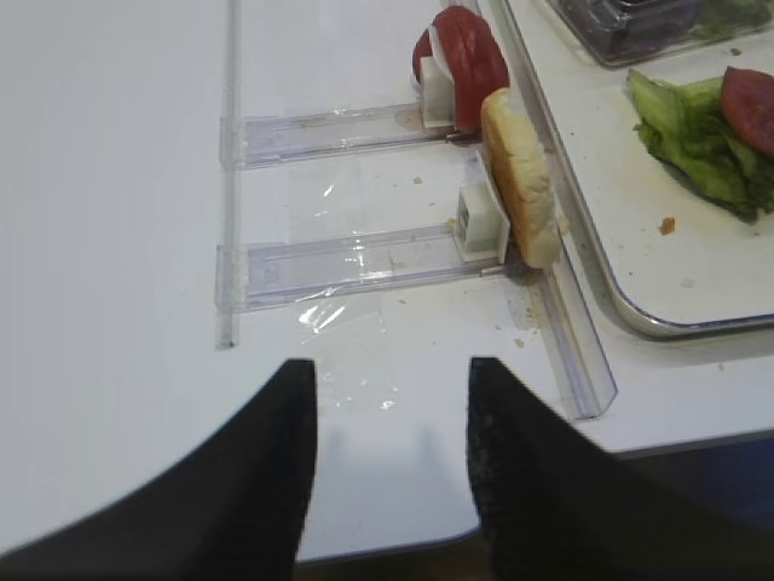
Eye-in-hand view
<question>I need the approach-axis distance from the fingertips to the tray @ column 703, row 279. Report lengths in inches.</question>
<answer>7.8 inches.</answer>
<question>Which way must you shift to be aligned with the tray @ column 703, row 279: left or right?</question>
<answer>Right.</answer>
